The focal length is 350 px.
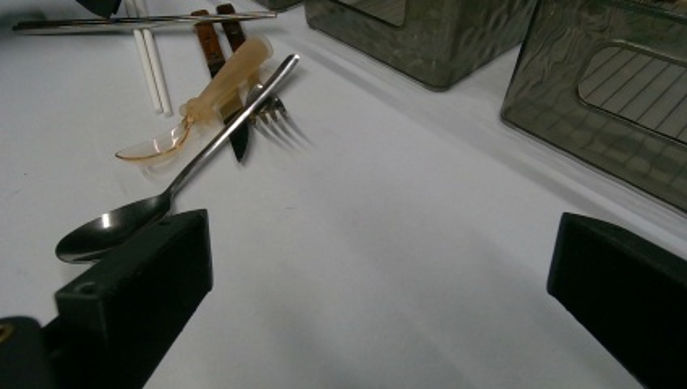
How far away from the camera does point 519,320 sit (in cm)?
13.5

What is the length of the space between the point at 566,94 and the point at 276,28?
0.234 metres

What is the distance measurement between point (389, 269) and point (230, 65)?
6.78 inches

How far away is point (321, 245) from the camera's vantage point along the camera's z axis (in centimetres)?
16.2

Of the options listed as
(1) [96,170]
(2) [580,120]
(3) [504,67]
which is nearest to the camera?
(2) [580,120]

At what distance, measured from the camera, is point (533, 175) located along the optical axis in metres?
0.183

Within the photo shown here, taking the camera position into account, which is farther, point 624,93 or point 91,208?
point 91,208

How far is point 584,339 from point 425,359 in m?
0.059

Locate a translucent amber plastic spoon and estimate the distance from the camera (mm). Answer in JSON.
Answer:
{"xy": [203, 101], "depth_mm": 216}

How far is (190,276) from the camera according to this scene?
7.9cm

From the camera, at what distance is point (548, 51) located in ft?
0.568

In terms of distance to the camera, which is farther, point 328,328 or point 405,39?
point 405,39

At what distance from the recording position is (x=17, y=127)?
0.760 ft

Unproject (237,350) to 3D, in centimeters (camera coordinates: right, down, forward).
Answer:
(-4.0, 5.9, 13.3)

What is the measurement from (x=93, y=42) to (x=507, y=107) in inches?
13.38

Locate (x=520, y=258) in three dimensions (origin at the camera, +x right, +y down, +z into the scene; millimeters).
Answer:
(77, 28, 152)

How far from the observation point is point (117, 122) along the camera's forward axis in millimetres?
230

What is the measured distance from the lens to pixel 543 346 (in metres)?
0.129

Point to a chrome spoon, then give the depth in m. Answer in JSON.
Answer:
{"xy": [122, 222], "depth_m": 0.165}
